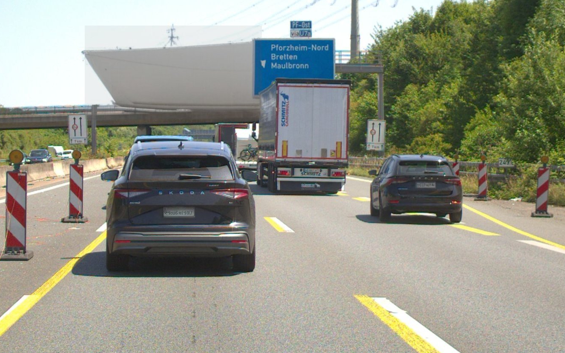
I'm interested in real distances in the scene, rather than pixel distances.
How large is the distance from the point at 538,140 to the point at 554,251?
28459 millimetres

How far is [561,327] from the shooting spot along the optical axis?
12874mm

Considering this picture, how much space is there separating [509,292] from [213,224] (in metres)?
3.40

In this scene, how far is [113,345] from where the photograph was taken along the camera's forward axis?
36.7 ft

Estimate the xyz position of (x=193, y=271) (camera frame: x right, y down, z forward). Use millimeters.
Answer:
(-1091, 1168, 17960)

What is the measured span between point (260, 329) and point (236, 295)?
275 centimetres

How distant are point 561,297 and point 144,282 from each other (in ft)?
15.1

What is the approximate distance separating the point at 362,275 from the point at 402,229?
1028cm

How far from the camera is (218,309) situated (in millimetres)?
13781

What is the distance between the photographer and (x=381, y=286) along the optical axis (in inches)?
646

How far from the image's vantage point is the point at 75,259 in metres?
19.8

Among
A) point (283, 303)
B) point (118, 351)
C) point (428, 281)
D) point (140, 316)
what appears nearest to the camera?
point (118, 351)

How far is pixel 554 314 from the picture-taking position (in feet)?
45.6

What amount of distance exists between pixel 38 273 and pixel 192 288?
2.56 metres

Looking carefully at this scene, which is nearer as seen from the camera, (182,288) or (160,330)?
(160,330)

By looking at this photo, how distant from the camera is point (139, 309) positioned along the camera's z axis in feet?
44.9

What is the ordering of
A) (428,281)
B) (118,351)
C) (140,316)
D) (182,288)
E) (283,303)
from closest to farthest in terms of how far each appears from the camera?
(118,351)
(140,316)
(283,303)
(182,288)
(428,281)

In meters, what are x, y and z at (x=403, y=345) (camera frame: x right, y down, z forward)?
(0.95, 1.32, 11.50)

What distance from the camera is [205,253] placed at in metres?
16.7

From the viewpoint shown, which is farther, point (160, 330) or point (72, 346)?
point (160, 330)

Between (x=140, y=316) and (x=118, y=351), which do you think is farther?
(x=140, y=316)

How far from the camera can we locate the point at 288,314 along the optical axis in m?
13.4

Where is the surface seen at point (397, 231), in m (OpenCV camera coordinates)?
(2.17, 1.02, 27.74)
